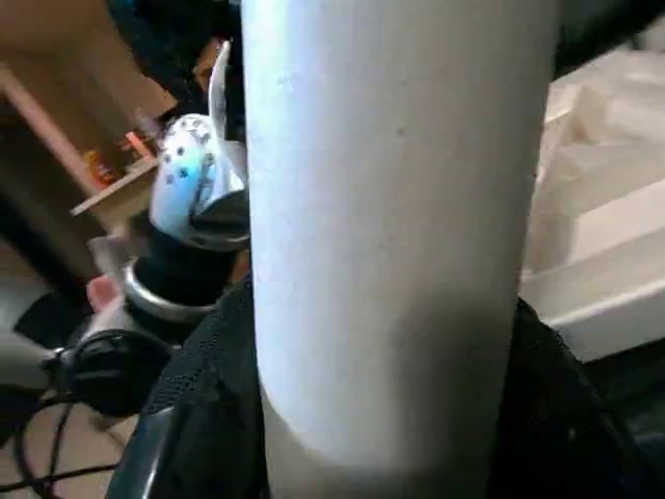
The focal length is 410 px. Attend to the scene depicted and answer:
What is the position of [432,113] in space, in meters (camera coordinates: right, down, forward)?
(0.012, -0.017, 0.051)

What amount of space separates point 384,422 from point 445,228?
3.2 cm

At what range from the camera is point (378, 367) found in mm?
61

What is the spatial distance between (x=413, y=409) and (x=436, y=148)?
0.039 m

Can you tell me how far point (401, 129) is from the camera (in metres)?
0.051

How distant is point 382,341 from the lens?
6.0 centimetres

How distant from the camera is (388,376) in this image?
61mm

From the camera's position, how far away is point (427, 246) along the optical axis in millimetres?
55

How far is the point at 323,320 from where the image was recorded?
61mm

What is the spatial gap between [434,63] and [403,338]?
0.037 metres

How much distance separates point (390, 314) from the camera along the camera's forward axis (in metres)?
0.058

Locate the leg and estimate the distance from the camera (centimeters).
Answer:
[394,208], 5.4 centimeters

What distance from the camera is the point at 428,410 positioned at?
6.4 cm

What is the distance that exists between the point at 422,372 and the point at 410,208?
25 mm

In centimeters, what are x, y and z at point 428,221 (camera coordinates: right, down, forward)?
(1.3, -0.4, 5.5)
